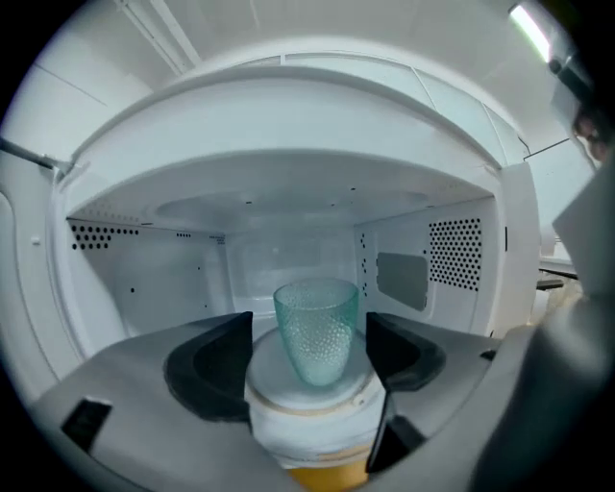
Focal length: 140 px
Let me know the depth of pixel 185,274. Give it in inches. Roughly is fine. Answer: 6 inches
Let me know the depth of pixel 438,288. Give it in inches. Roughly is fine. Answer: 5 inches
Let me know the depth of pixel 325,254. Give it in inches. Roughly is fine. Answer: 12 inches
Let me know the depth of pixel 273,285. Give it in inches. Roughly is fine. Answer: 12 inches
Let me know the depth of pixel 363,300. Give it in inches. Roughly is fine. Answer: 12 inches
